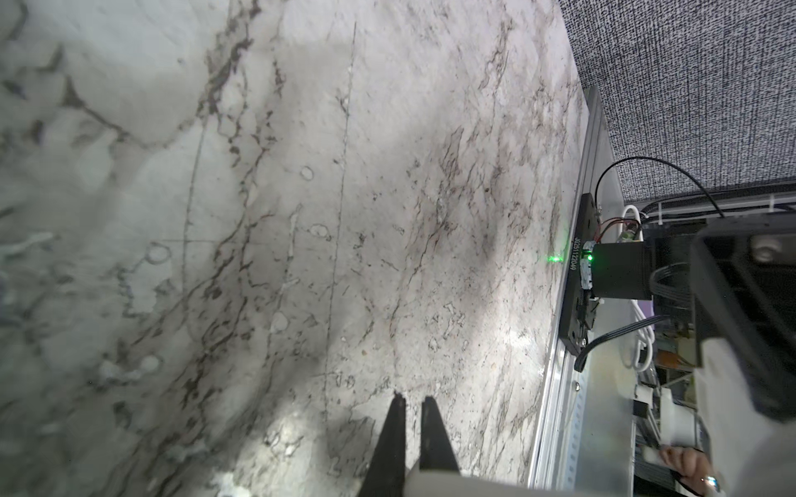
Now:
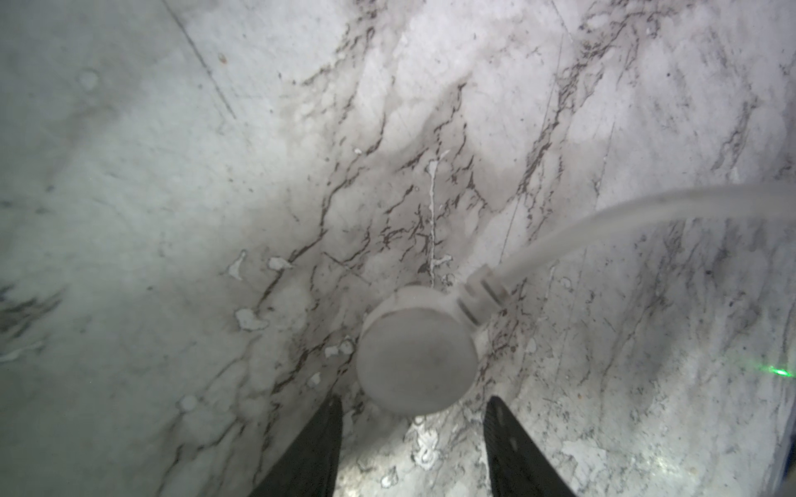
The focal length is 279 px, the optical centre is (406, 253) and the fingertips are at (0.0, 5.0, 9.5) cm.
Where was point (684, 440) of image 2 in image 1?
[484, 345]
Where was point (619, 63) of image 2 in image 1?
out of view
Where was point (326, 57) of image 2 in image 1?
out of view
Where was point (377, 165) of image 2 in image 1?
out of view
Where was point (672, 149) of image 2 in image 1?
[435, 64]
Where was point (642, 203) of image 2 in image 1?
[409, 125]
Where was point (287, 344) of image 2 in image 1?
out of view
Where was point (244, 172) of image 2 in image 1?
out of view
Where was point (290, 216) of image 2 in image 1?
out of view
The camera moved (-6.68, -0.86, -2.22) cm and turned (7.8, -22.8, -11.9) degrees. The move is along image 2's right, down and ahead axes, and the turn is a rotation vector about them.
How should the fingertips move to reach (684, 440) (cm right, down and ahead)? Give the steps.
Same point in image 1: (484, 345)
Lens distortion: small
With the camera's turn undone = (484, 345) rotated by (-7.8, 22.8, 11.9) degrees = (604, 448)
Parallax in x = 604 - 684 = -80 px
Pixels from centre = 604 - 406 = 198 px
Depth = (focal length * move right - pixels from centre * move ahead) / parallax = (279 * (-6.68) - 198 * (-2.22)) / (-80) = (-1863.72 - (-439.56)) / (-80) = -1424.16 / (-80) = 17.8 cm
Right of the camera ≈ 17.8 cm
Down from the camera ≈ 11.3 cm
From the fingertips = (right, down, depth) - fingertips = (17.8, 11.3, 17.8) - (0.0, 5.0, 9.5) = (17.8, 6.3, 8.3) cm
Would closing now pinch that exact spot? no
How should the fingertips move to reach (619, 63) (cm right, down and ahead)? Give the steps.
Same point in image 1: out of view, so can't triangulate
Depth by eye ≈ 15.5 cm
Right of the camera ≈ 11.8 cm
Down from the camera ≈ -9.9 cm
From the fingertips = (right, down, depth) - fingertips = (11.8, -9.9, 15.5) - (0.0, 5.0, 9.5) = (11.8, -14.9, 6.0) cm
Would closing now pinch that exact spot? no
